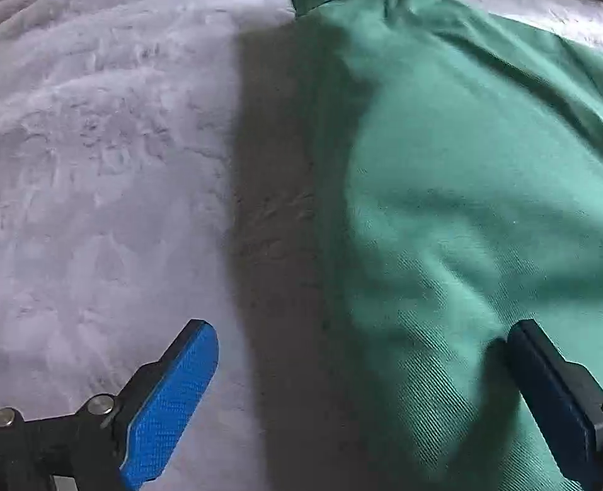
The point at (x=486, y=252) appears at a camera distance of 11 cm.
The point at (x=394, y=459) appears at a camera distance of 10 cm.
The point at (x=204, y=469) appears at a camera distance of 13 cm.
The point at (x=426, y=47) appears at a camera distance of 14 cm.
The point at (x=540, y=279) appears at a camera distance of 11 cm.
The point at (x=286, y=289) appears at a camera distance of 16 cm.
